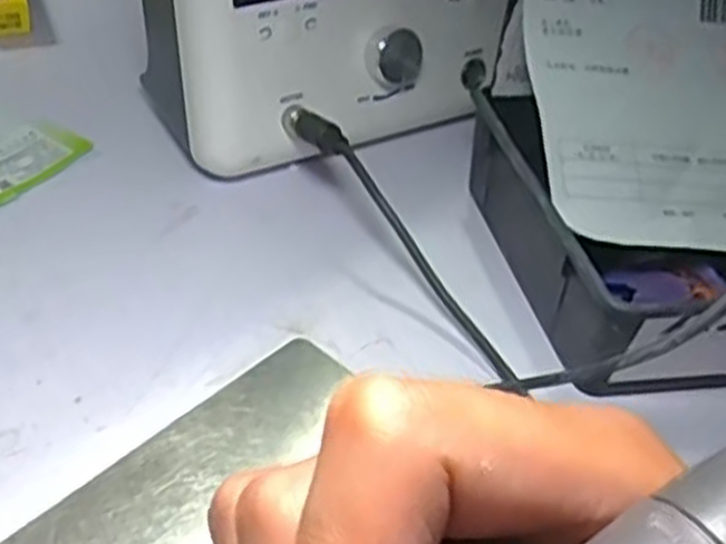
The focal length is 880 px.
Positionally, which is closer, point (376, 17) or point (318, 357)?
point (318, 357)

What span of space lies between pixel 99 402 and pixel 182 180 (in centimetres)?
16.3

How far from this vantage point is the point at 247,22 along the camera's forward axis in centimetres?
42.9

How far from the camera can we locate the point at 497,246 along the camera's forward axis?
470mm

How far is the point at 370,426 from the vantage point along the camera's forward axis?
12.6 cm

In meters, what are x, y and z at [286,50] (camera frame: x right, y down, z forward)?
(-0.040, -0.113, 0.449)

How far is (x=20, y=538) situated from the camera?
1.002 ft

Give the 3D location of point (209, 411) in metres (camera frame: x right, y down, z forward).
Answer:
(-0.064, 0.058, 0.362)

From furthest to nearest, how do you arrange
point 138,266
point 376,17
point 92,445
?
point 376,17 → point 138,266 → point 92,445

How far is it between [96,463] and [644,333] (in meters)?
0.223

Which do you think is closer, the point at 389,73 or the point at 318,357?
the point at 318,357

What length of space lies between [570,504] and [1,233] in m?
0.364

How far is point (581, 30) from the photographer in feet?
1.409

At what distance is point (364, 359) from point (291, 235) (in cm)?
9.1

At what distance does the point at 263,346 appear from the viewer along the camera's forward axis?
1.295 feet

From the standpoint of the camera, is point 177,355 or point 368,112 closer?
point 177,355

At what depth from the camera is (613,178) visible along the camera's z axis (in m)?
0.412

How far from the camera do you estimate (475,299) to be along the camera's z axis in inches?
17.38

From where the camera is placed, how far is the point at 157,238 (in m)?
0.442

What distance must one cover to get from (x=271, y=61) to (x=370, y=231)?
10.1cm

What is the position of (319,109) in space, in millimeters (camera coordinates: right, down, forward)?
(-24, -87, 472)

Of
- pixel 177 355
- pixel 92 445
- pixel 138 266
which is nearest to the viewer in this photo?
pixel 92 445

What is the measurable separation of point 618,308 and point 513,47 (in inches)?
6.29
